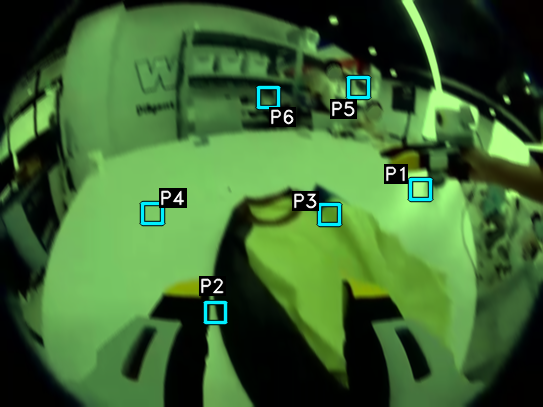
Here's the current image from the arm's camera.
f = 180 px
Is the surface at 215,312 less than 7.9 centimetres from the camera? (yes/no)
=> No
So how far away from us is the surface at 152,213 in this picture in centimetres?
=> 30.4 centimetres
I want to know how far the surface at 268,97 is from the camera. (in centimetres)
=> 245.4 centimetres
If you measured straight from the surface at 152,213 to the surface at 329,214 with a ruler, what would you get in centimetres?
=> 35.0 centimetres
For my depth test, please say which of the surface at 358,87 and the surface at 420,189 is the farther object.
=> The surface at 358,87
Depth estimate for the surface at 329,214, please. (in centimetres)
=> 32.5 centimetres
